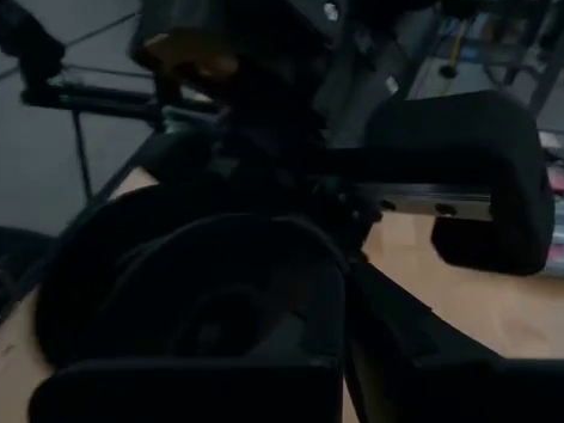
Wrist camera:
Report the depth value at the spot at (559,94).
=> 303.5 cm
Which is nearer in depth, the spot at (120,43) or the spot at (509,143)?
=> the spot at (509,143)
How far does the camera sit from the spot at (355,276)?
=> 9.1 cm
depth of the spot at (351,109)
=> 15.8 cm
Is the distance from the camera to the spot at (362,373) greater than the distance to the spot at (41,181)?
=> no
